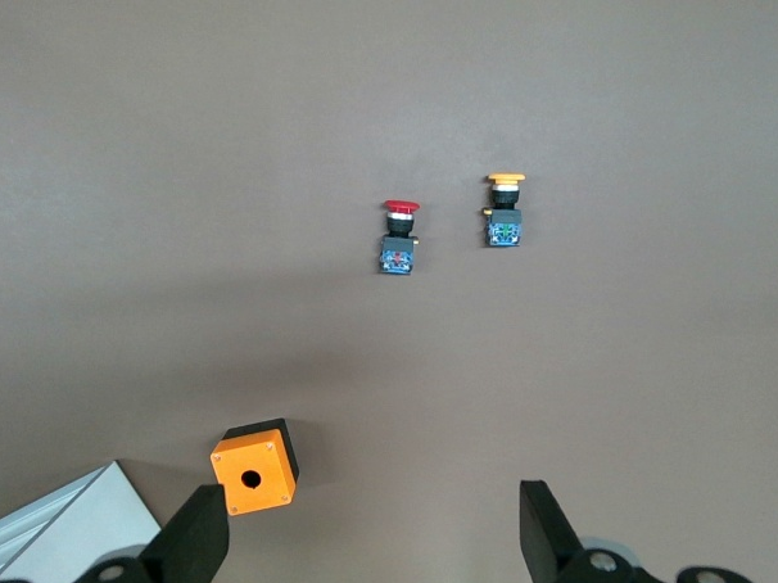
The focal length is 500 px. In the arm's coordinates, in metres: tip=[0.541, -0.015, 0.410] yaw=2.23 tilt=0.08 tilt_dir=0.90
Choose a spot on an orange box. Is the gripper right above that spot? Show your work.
Orange box: at (253, 459)
Going straight down, the gripper lands at: (386, 295)
Offset right in the picture ≈ -0.147 m
Offset up in the picture ≈ -0.168 m
Picture right, in the arm's axes = (cos(yaw), sin(yaw)) = (cos(2.23), sin(2.23)) = (-0.612, 0.790)
Picture up, in the arm's axes = (-sin(yaw), cos(yaw)) = (-0.790, -0.612)
Move = offset right × picture right + offset up × picture up = -0.147 × (-0.612, 0.790) + (-0.168) × (-0.790, -0.612) = (0.223, -0.013) m
Goal = tip + move = (0.541, -0.015) + (0.223, -0.013) = (0.764, -0.028) m
Length of the move = √(0.223² + (-0.013)²) = 0.223 m
Lined up (within 0.02 m)? 0.223 ≥ 0.02, so no
